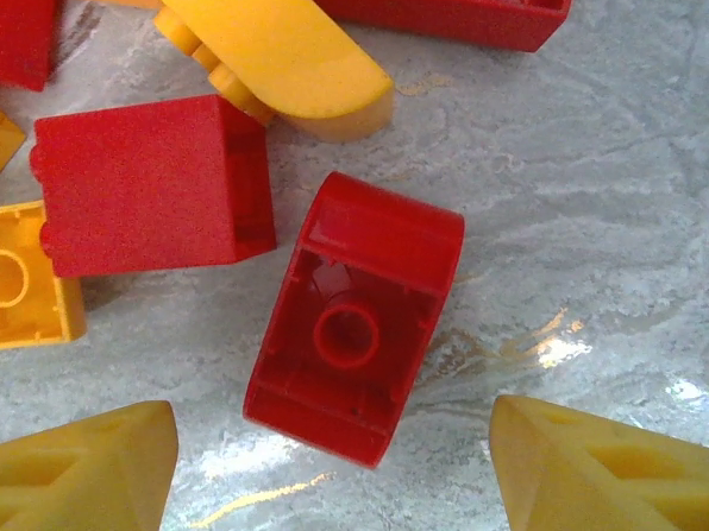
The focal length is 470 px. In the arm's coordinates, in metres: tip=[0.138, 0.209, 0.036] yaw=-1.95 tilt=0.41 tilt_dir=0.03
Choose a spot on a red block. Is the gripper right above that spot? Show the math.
Red block: pixel (151, 179)
Where the gripper would land: (341, 406)
Error right in the picture: about -0.032 m
Error up in the picture: about 0.049 m
Picture right, in the arm's axes = (cos(yaw), sin(yaw)) = (cos(-1.95), sin(-1.95)) = (-0.370, -0.929)
Picture up, in the arm's axes = (-sin(yaw), cos(yaw)) = (0.929, -0.370)
Move = error right * picture right + error up * picture up = -0.032 * (-0.370, -0.929) + 0.049 * (0.929, -0.370) = (0.057, 0.012) m
Goal = tip + move = (0.138, 0.209) + (0.057, 0.012) = (0.195, 0.221) m
Length of the move = sqrt(0.057^2 + 0.012^2) = 0.058 m
Lined up (within 0.02 m)? 0.058 >= 0.02, so no
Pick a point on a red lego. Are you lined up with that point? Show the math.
Red lego: pixel (353, 317)
Where the gripper would land: (341, 406)
Error right in the picture: about 0.002 m
Error up in the picture: about 0.018 m
Picture right, in the arm's axes = (cos(yaw), sin(yaw)) = (cos(-1.95), sin(-1.95)) = (-0.370, -0.929)
Picture up, in the arm's axes = (-sin(yaw), cos(yaw)) = (0.929, -0.370)
Move = error right * picture right + error up * picture up = 0.002 * (-0.370, -0.929) + 0.018 * (0.929, -0.370) = (0.016, -0.009) m
Goal = tip + move = (0.138, 0.209) + (0.016, -0.009) = (0.154, 0.200) m
Length of the move = sqrt(0.016^2 + (-0.009)^2) = 0.018 m
Lined up (within 0.02 m)? 0.018 < 0.02, so yes
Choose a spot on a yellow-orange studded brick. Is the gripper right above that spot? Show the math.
Yellow-orange studded brick: pixel (1, 280)
Where the gripper would land: (341, 406)
Error right in the picture: about -0.078 m
Error up in the picture: about 0.028 m
Picture right, in the arm's axes = (cos(yaw), sin(yaw)) = (cos(-1.95), sin(-1.95)) = (-0.370, -0.929)
Picture up, in the arm's axes = (-sin(yaw), cos(yaw)) = (0.929, -0.370)
Move = error right * picture right + error up * picture up = -0.078 * (-0.370, -0.929) + 0.028 * (0.929, -0.370) = (0.055, 0.062) m
Goal = tip + move = (0.138, 0.209) + (0.055, 0.062) = (0.193, 0.271) m
Length of the move = sqrt(0.055^2 + 0.062^2) = 0.083 m
Lined up (within 0.02 m)? 0.083 >= 0.02, so no
